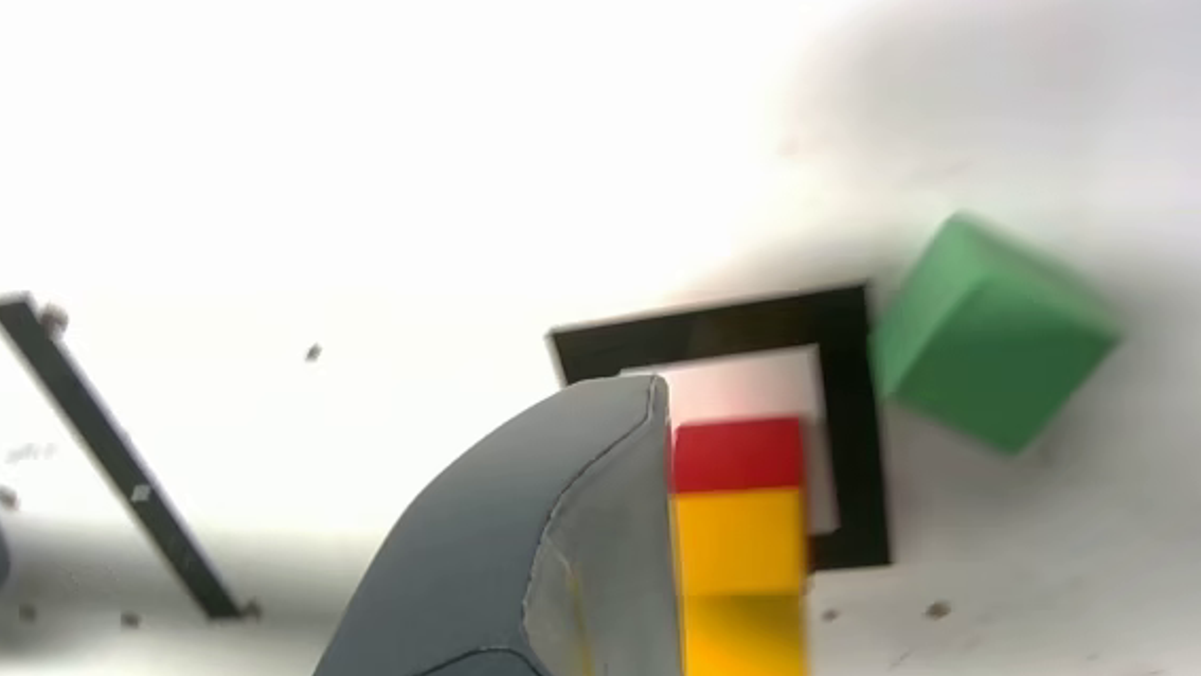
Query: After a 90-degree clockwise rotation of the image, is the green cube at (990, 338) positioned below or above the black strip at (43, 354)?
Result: below
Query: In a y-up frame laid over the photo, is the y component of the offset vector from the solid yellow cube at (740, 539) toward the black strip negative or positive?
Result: positive
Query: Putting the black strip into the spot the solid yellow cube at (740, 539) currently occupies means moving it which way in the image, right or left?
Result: right
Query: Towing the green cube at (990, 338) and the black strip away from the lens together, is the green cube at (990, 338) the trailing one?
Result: yes
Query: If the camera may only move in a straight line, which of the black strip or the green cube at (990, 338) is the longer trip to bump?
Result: the black strip
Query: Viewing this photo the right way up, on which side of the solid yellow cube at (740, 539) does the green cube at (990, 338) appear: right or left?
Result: right
